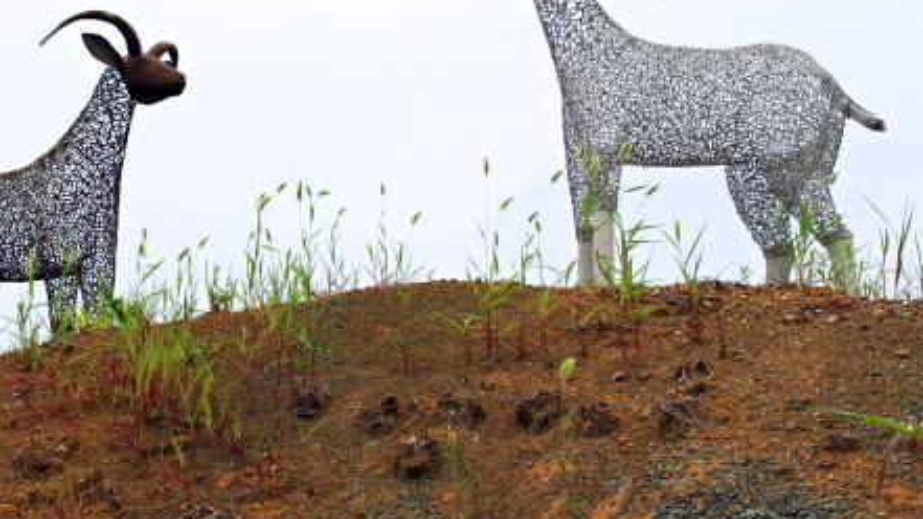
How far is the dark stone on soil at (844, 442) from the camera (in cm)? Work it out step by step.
Edge pixels: (824, 439), (863, 445)
True size: about 12.2 cm
Apparent size = sqrt((863 - 824)^2 + (445 - 439)^2) = 39 px
Focal length: about 2150 px
Distance from the camera = focal length * true size / apparent size = 2150 * 12.2 / 39 = 672.6 cm
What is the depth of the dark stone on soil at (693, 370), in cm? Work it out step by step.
Edge pixels: (673, 374), (712, 367)
True size: about 14.4 cm
Apparent size = sqrt((712 - 673)^2 + (374 - 367)^2) = 40 px
Distance from the camera = focal length * true size / apparent size = 2150 * 14.4 / 40 = 774.0 cm
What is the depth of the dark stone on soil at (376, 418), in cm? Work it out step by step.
Edge pixels: (354, 425), (402, 404)
True size: about 19.5 cm
Apparent size = sqrt((402 - 354)^2 + (425 - 404)^2) = 52 px
Distance from the camera = focal length * true size / apparent size = 2150 * 19.5 / 52 = 806.2 cm
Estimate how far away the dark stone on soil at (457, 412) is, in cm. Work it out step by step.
Edge pixels: (435, 407), (485, 415)
True size: about 18.3 cm
Apparent size = sqrt((485 - 435)^2 + (415 - 407)^2) = 51 px
Distance from the camera = focal length * true size / apparent size = 2150 * 18.3 / 51 = 771.5 cm
